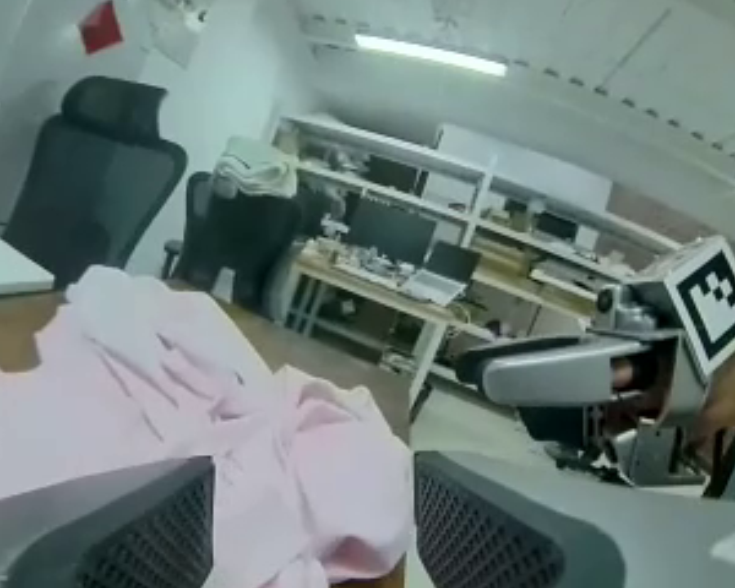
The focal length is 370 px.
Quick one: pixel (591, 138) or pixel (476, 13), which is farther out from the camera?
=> pixel (591, 138)
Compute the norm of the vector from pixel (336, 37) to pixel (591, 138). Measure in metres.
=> 2.61 meters
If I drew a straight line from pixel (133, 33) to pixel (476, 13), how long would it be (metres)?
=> 2.46 meters
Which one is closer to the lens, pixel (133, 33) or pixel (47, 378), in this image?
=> pixel (47, 378)
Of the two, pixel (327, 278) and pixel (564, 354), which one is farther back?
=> pixel (327, 278)
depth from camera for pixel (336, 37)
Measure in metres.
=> 3.02 meters
